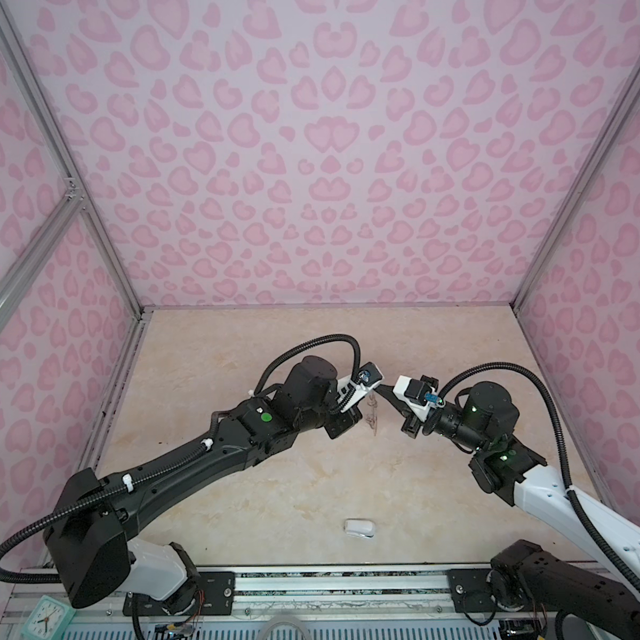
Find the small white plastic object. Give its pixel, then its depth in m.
(356, 527), 0.810 m
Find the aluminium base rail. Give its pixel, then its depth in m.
(470, 588), 0.750 m
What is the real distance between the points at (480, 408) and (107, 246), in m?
0.98
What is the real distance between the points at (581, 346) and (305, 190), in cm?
79.5
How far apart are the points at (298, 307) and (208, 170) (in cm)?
46.3
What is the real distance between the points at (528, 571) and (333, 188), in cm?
86.2
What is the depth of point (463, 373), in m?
0.57
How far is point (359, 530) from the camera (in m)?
0.80
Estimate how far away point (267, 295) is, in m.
1.23
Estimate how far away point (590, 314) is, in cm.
97.0
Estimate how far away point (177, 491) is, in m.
0.47
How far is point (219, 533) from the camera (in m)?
0.82
